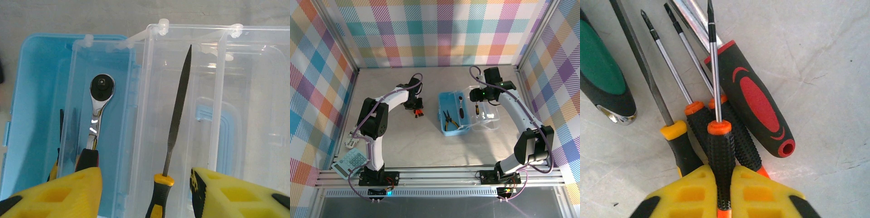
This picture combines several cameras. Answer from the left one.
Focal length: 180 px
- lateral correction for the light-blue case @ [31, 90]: left by 16 cm
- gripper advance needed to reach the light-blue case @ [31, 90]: 17 cm
